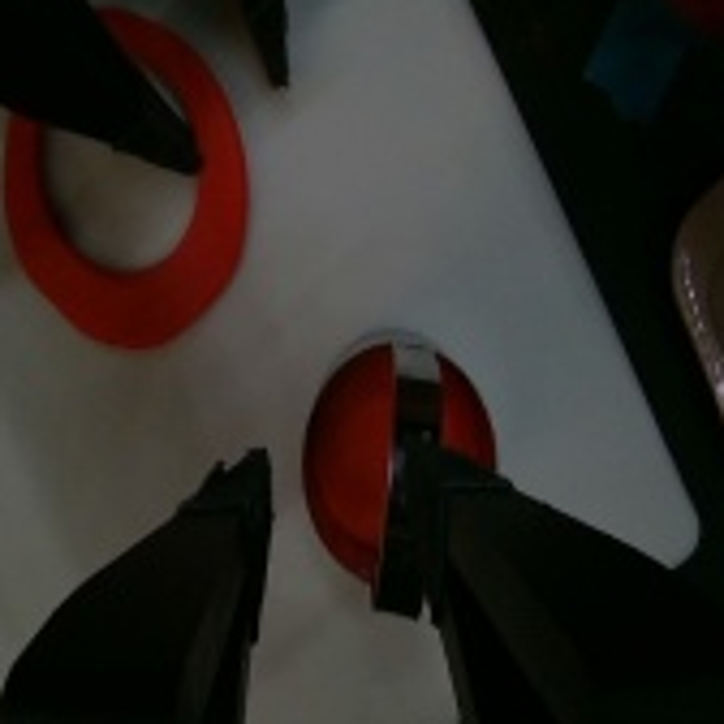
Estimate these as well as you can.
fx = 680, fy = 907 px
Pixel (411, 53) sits 22.2 cm from the camera.
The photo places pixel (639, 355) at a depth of 23.2 cm.
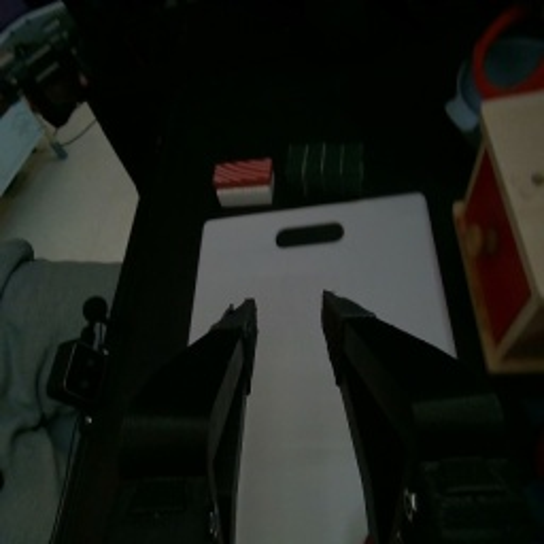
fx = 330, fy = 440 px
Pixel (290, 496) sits 29.2 cm from the camera.
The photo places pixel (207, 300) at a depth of 39.0 cm.
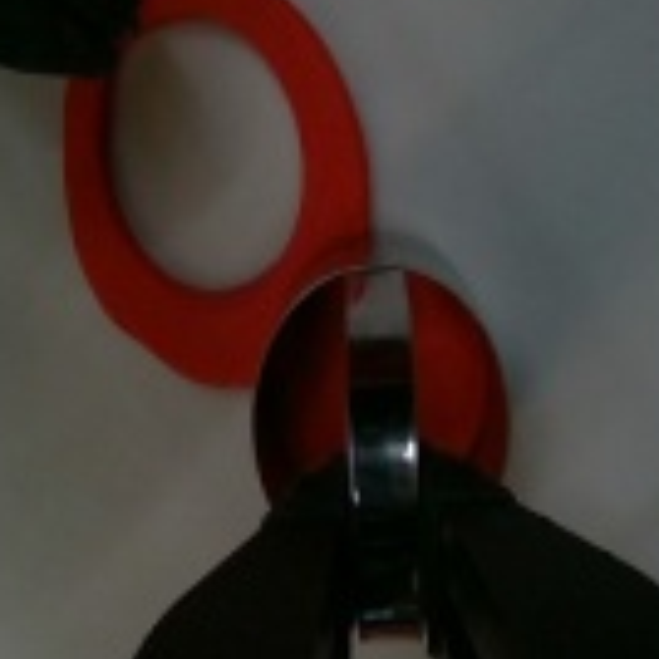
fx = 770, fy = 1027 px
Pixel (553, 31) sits 18.5 cm from the camera.
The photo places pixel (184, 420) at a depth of 22.2 cm.
